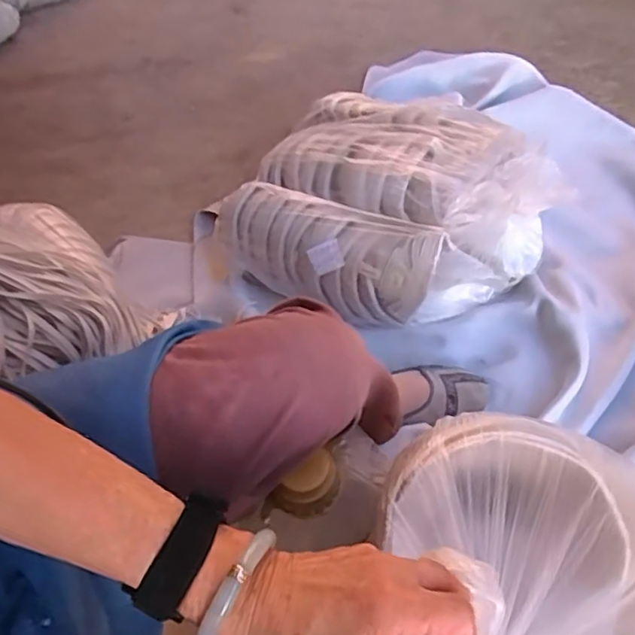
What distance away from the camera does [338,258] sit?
32.95 inches

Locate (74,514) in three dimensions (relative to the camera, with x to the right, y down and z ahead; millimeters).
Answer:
(-116, 94, 286)

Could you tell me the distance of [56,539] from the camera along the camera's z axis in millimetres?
293

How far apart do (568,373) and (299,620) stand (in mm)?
626

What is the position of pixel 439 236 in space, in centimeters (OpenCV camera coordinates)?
(15.7, -10.5, 78.0)

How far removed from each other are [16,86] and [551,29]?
1335 millimetres

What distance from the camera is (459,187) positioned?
832 millimetres

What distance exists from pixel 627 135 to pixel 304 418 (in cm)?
105.1

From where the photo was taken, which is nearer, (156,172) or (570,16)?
(156,172)

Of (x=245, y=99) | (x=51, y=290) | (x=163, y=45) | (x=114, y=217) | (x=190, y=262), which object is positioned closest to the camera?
(x=51, y=290)

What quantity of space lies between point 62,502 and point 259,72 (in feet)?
4.405

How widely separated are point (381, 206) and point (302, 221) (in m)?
0.120

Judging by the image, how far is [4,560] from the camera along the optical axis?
0.386m

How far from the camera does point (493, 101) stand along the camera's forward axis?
1.209 meters

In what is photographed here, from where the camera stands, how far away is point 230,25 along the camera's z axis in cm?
178.3

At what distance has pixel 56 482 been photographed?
28.6 cm

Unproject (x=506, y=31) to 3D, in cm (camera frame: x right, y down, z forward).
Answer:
(46.7, -70.6, 148.6)

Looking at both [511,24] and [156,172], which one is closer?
[156,172]

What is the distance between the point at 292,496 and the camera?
0.446m

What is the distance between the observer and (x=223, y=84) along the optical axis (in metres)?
1.457

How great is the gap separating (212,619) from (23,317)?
55.3 centimetres

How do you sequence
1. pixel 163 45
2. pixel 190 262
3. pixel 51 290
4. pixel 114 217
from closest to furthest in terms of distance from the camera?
1. pixel 51 290
2. pixel 190 262
3. pixel 114 217
4. pixel 163 45

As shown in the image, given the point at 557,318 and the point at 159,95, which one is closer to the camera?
the point at 557,318
